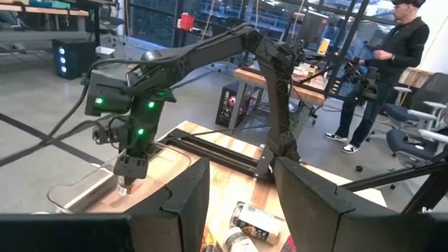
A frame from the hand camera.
Prompt: Should the end effector go left or right so it's aligned with the seasoning bottle near (259, 224)?
Response: right

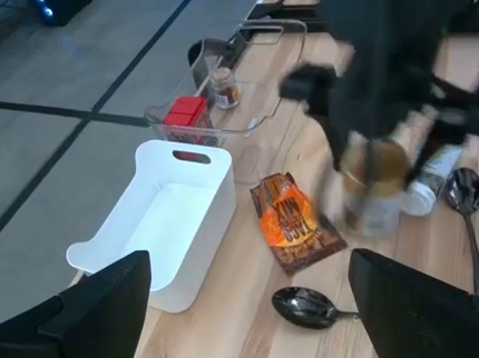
Prompt: Should the end effector go left or right so it's aligned with the orange snack packet near (303, 238)?
Response: right

